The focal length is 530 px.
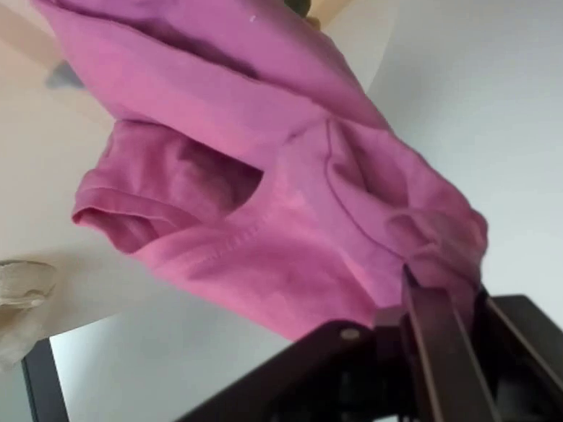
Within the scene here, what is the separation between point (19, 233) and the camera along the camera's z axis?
2.252 ft

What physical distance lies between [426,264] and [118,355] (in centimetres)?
146.4

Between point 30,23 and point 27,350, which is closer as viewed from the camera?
point 30,23

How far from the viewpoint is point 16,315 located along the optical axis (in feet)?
2.456

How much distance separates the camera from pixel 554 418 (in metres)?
0.089

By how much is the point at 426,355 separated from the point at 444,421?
2.1cm

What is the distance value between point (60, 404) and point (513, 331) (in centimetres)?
169.3

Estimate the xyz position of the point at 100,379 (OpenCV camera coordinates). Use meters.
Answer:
(-0.489, 0.459, 1.503)

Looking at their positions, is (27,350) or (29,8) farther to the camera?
(27,350)

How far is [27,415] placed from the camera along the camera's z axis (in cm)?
164.5

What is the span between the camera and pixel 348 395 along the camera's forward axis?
0.117 metres

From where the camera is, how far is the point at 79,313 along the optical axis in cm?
87.4

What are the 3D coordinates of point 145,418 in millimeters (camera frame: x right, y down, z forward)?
(-338, 524, 1373)

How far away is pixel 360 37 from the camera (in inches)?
26.55

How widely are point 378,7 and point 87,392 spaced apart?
131.8 cm

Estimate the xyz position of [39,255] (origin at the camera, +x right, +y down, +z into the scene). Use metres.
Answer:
(-0.311, 0.059, 0.731)

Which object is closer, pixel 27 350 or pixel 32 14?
pixel 32 14

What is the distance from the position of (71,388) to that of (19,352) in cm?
83.6

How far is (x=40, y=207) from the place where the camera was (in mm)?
668

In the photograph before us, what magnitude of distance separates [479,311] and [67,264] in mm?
723

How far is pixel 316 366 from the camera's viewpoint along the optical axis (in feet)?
0.343
